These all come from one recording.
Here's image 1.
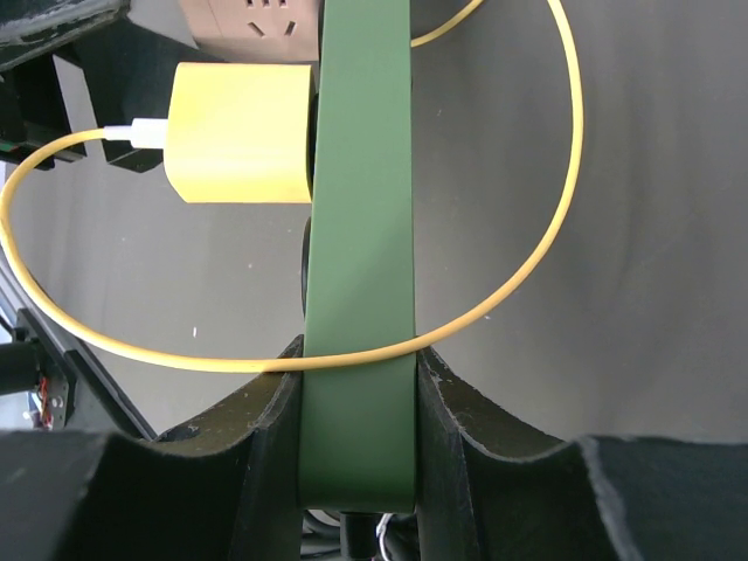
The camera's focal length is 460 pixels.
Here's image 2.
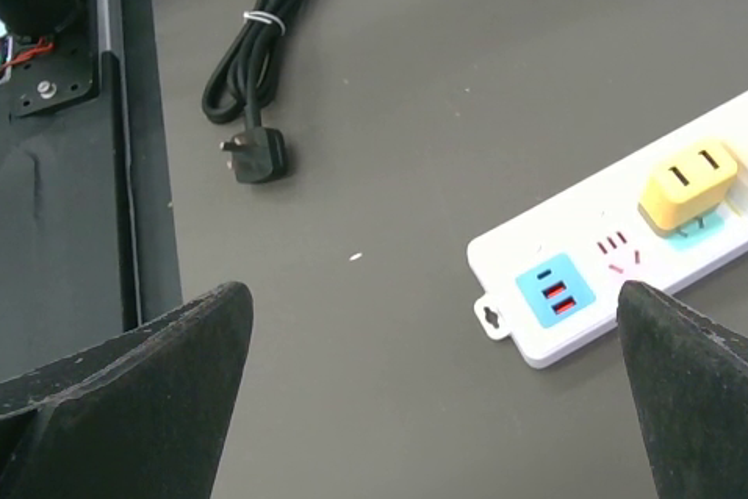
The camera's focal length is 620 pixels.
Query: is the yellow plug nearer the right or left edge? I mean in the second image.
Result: right
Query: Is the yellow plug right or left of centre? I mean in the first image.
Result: left
